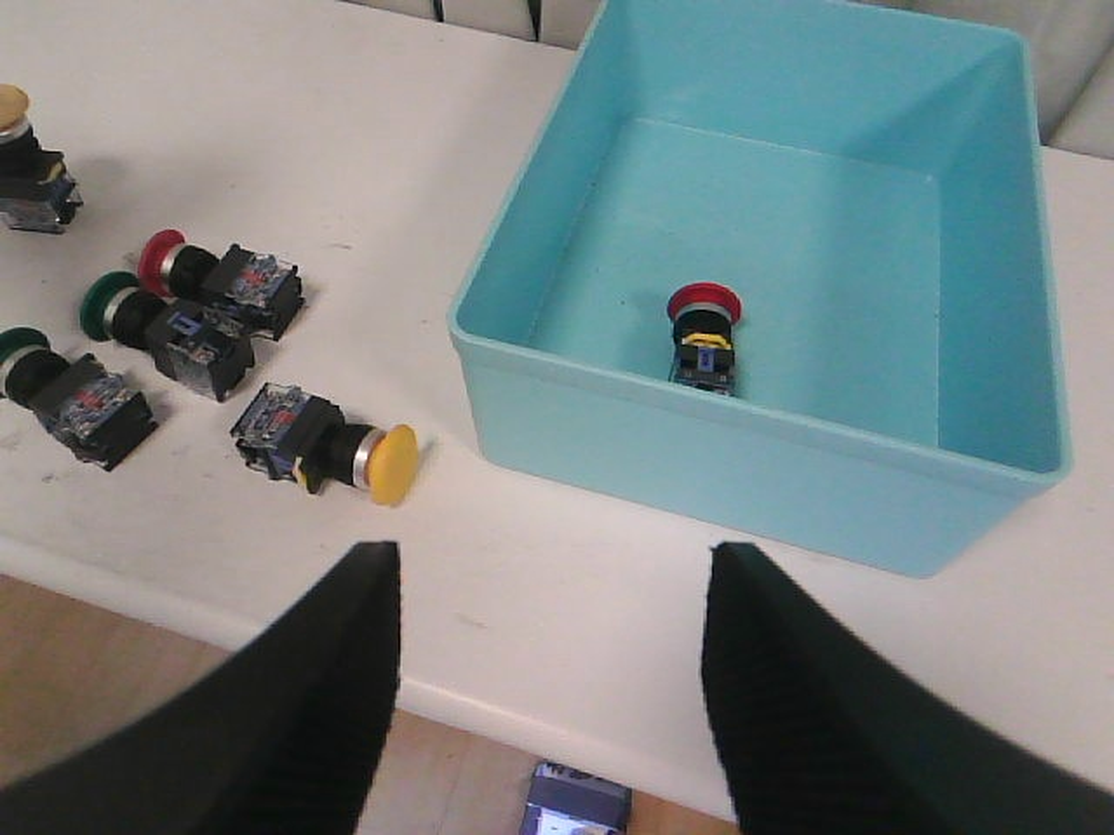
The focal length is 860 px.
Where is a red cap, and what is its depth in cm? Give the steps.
Pixel: (705, 291)
Opposite edges: (669, 299), (740, 303)
Size in pixels = √((740 − 669)² + (303 − 299)²) = 71 px
Real size ≈ 3.7 cm
Distance = focal length × real size ÷ size in pixels = 860 × 3.7 ÷ 71 = 44.8 cm
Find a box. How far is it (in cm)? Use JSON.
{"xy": [822, 157], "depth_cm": 57.0}
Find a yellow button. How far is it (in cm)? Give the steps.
Pixel: (392, 465)
Opposite edges: (385, 503), (401, 425)
Size in pixels = √((401 − 385)² + (503 − 425)²) = 80 px
Real size ≈ 3.7 cm
Distance = focal length × real size ÷ size in pixels = 860 × 3.7 ÷ 80 = 39.8 cm
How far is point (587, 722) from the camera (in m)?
0.355
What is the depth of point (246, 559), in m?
0.390
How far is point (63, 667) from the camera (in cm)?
111.3
